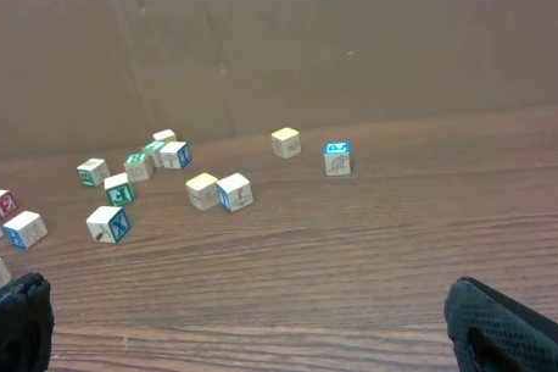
Is the whitish cube seen at (235, 196) too wide to go between the gripper's fingers at their full opening of 5.8 centimeters? Reply YES or NO.
NO
Hey, the place where the whitish cube seen at (235, 196) is: how would the small letter cube seen at (201, 187) have to move to get there, in the camera's left/right, up/down and forward/back? In centimetres, please.
right: 4.1 centimeters / down: 1.0 centimeters / back: 1.2 centimeters
